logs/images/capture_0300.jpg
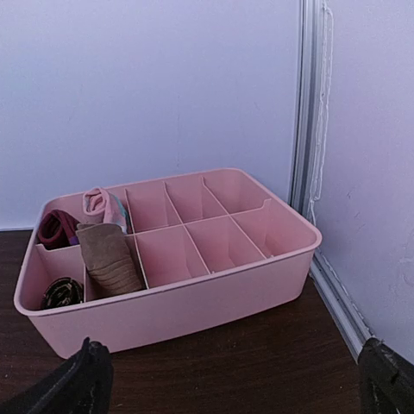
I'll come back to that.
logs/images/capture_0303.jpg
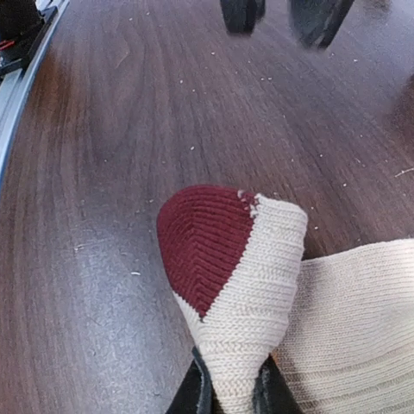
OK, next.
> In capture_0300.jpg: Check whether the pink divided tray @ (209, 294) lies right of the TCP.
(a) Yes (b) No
b
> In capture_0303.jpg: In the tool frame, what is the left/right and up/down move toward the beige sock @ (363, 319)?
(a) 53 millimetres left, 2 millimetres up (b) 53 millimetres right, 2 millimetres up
b
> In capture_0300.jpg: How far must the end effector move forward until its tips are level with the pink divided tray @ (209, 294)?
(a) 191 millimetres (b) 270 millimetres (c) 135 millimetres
c
